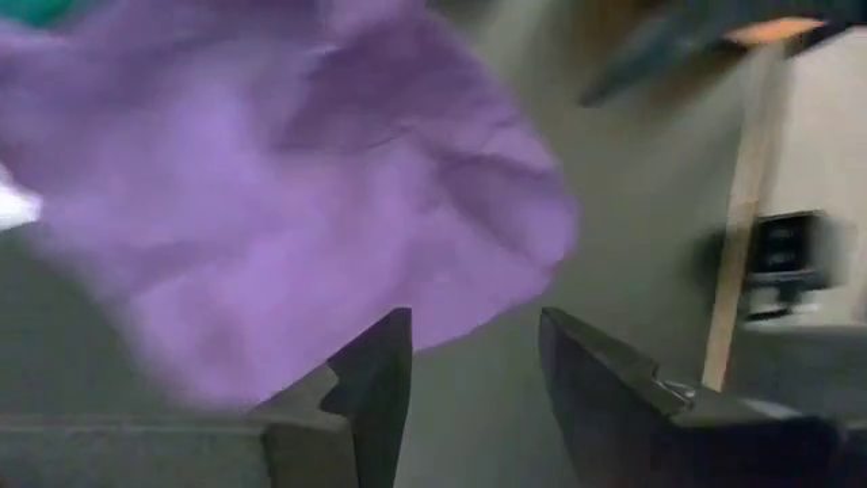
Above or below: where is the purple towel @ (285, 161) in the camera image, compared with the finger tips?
above
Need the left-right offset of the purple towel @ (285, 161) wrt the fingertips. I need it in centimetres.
left: 6.7
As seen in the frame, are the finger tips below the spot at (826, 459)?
no
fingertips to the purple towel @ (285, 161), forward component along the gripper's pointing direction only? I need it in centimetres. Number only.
6.8
